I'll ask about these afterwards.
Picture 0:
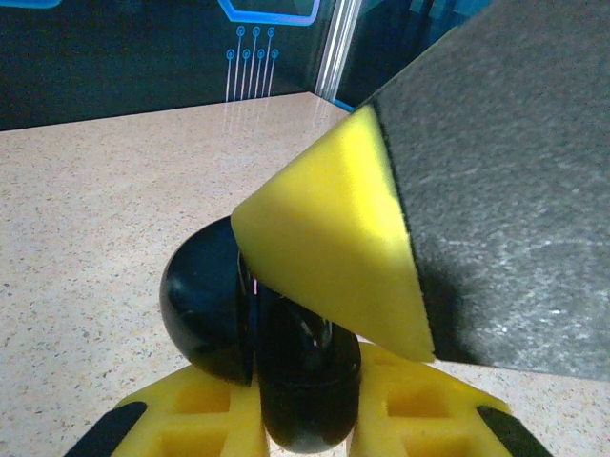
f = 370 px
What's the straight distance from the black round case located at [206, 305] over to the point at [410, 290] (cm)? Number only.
3.1
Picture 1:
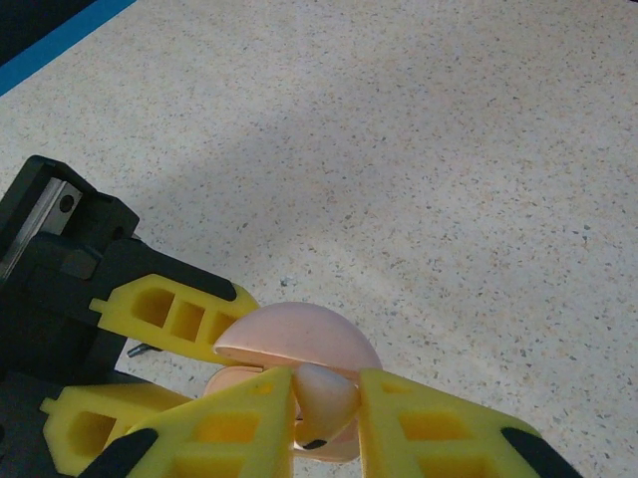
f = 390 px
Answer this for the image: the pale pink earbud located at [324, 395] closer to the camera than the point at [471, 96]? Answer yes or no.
Yes
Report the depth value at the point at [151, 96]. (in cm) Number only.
42.7
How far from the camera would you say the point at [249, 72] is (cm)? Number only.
41.7
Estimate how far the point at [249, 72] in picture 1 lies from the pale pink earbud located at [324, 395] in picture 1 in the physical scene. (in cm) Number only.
40.3
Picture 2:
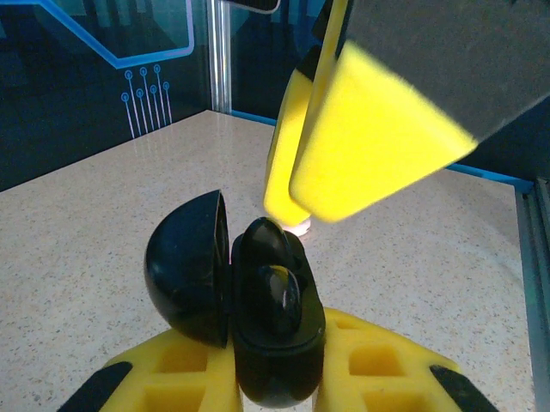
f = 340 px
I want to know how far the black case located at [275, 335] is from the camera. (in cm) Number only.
6.4
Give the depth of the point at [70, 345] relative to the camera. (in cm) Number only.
30.3
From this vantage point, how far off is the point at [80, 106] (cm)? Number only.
58.3
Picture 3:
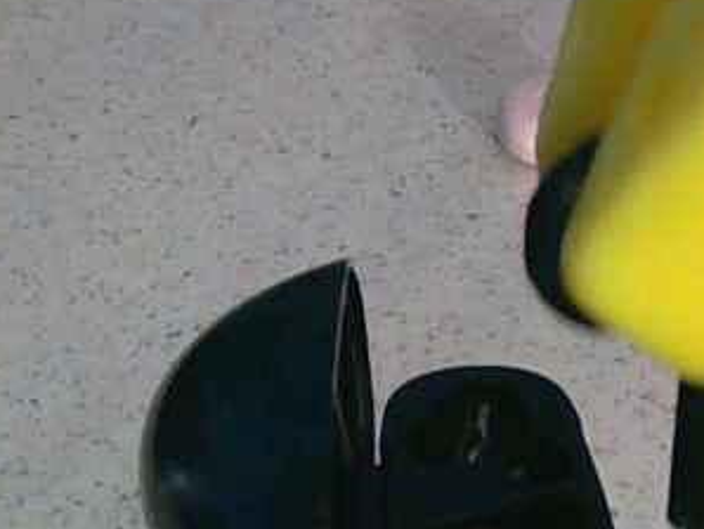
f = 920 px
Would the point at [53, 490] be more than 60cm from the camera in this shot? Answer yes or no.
No
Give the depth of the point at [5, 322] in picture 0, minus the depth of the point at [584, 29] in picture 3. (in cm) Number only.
19.5
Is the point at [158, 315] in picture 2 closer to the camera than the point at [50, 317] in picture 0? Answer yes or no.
No
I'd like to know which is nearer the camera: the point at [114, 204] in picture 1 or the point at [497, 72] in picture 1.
point at [114, 204] in picture 1
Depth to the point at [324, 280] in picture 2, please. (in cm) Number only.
38.5
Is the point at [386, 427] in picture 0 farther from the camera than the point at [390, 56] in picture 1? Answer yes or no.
No
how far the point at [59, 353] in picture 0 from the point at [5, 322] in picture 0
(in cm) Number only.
5.1
